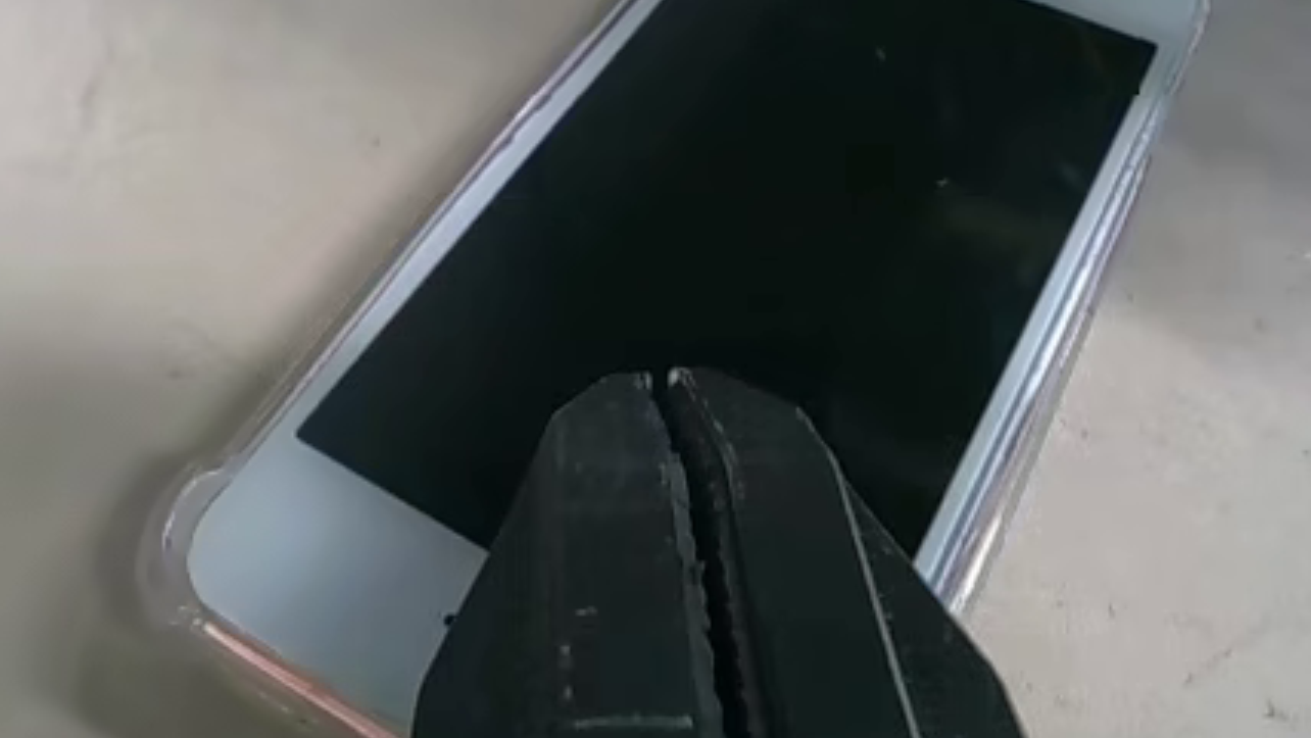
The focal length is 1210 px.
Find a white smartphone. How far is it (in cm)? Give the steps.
Location: (834, 169)
Endpoints: (503, 135), (985, 561)
Size in the image = sqrt((985 - 503)^2 + (561 - 135)^2) = 643 px
Physical size ≈ 6.5 cm
Distance from the camera = focal length * physical size / size in the image = 1210 * 6.5 / 643 = 12.2 cm
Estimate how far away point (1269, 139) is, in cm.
14.3
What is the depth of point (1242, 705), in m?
0.107
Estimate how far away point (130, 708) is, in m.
0.096
